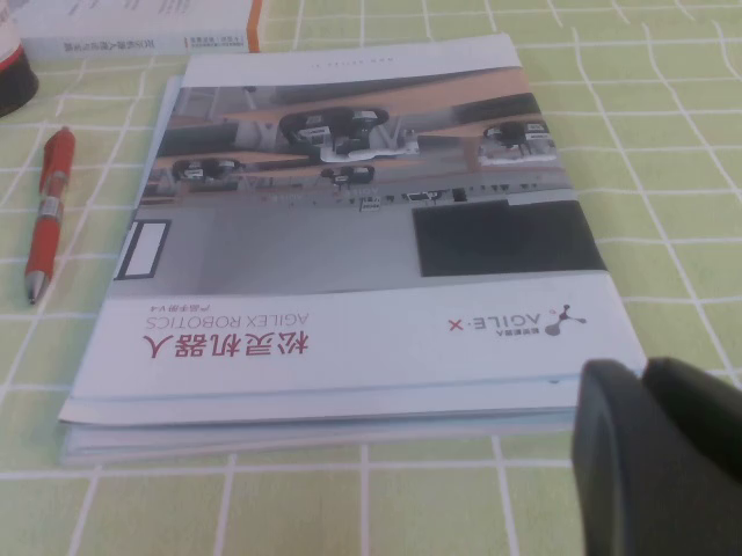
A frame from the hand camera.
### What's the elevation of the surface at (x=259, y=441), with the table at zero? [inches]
0

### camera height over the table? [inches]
8

